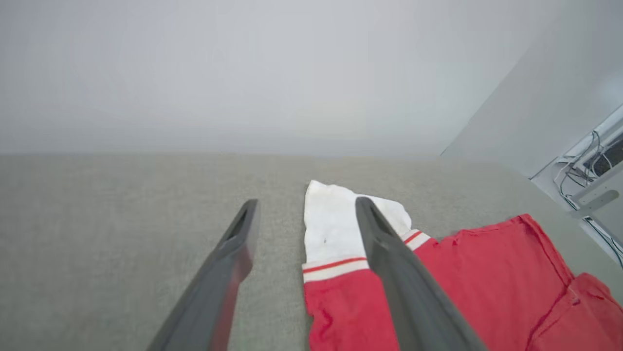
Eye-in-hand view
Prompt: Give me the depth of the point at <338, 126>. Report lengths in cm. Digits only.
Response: 52.8

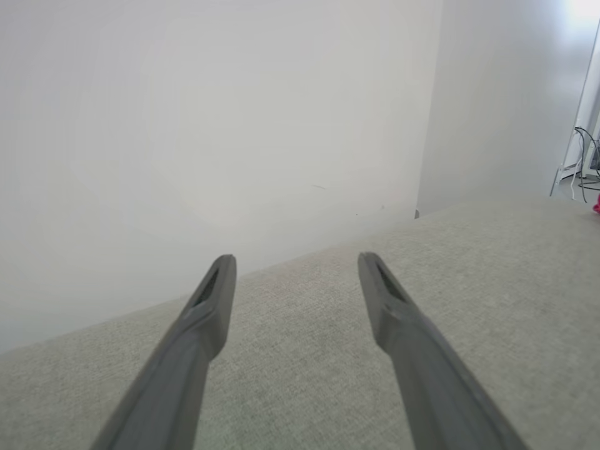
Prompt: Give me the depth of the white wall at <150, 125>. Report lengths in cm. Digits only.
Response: 32.5

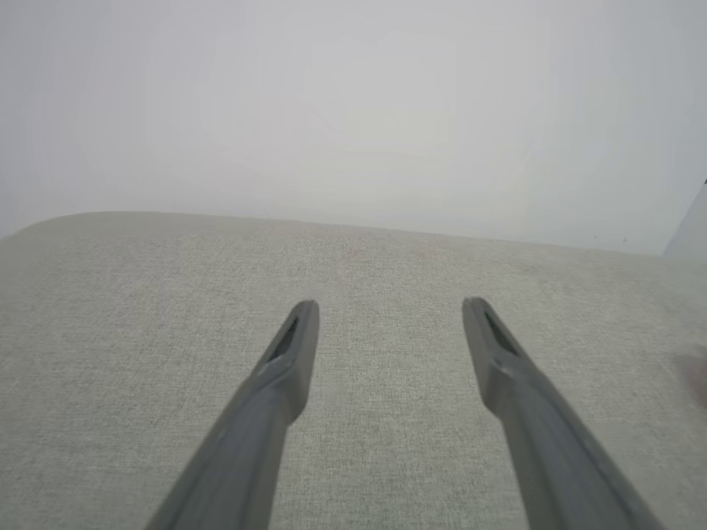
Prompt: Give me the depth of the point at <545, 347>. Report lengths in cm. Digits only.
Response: 27.3

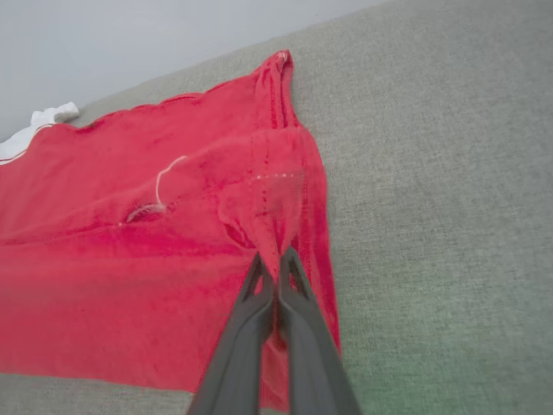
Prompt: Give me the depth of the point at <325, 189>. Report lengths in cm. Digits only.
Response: 17.0

